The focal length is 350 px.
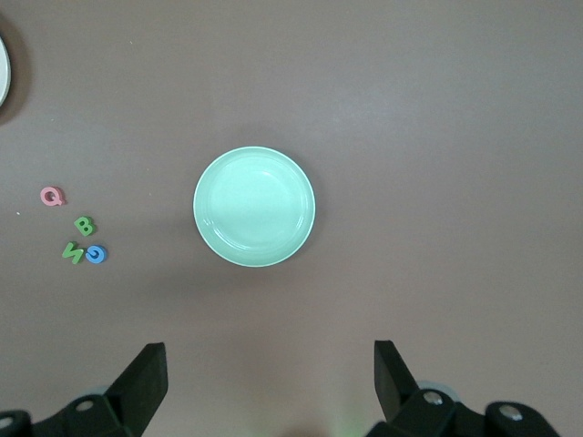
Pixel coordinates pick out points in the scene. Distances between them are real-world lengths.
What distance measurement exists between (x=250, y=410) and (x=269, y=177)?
44.3 centimetres

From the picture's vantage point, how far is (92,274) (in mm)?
626

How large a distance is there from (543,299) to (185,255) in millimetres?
634

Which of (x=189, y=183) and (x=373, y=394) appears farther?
(x=373, y=394)

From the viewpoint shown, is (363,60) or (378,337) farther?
(378,337)

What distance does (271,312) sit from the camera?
2.069ft

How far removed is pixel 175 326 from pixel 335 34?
1.864 feet

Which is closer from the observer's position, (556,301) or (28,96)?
(28,96)

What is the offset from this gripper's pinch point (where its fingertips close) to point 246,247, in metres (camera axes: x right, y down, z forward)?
(-0.070, -0.013, 0.441)

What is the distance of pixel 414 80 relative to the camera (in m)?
0.557

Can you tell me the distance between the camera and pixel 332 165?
583mm

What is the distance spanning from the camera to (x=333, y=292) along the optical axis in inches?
24.46

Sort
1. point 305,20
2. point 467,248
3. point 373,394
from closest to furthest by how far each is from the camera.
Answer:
point 305,20 < point 467,248 < point 373,394

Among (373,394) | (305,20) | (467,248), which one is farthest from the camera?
(373,394)

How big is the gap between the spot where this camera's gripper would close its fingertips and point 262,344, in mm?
509

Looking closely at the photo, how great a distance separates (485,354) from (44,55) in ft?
2.982

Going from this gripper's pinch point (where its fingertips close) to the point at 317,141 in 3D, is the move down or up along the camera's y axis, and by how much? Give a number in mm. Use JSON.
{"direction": "up", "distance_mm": 188}

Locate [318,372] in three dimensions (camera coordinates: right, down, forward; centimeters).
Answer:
(4.6, 28.3, 64.9)

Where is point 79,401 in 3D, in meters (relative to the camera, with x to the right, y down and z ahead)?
(-0.064, 0.054, 0.104)

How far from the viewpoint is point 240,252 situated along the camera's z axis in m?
0.603

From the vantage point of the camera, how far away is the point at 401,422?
0.308 ft

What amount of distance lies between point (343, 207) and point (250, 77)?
10.21 inches

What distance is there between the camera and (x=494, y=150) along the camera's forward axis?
572 mm

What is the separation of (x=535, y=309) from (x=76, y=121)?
85.1cm

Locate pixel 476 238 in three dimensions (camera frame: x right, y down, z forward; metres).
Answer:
(0.313, 0.033, 0.599)

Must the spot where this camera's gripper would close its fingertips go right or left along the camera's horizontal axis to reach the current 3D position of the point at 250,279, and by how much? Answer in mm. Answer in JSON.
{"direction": "left", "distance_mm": 64}

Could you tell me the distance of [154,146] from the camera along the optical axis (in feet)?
1.916
